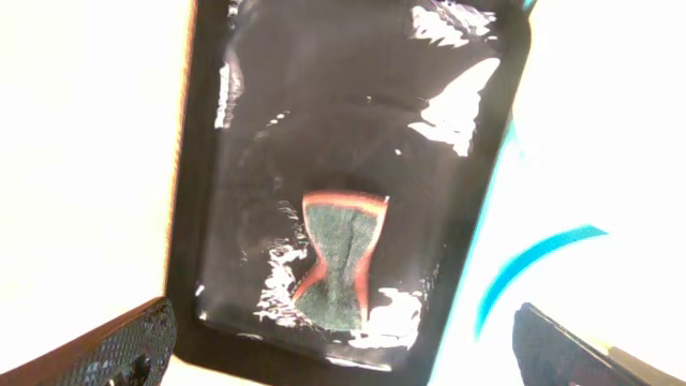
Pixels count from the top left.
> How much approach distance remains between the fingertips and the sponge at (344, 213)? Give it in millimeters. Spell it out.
One hundred twenty-six millimetres.
